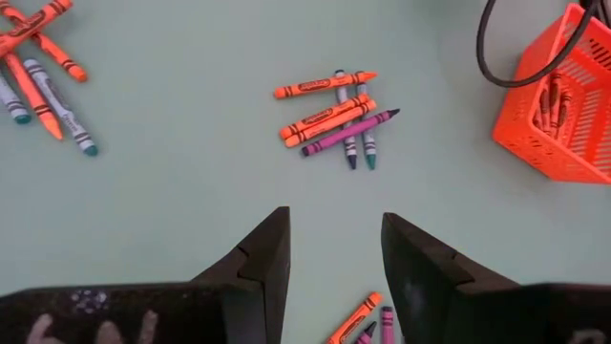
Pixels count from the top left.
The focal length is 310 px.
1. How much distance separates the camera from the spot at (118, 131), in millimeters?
235 millimeters
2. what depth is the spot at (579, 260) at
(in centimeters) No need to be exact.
32 centimeters
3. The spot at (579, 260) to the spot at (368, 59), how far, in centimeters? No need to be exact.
30 centimeters
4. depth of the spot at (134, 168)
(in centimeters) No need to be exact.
23 centimeters
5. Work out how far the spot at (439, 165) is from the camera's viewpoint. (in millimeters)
299 millimeters
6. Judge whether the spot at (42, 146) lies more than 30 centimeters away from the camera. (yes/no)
no
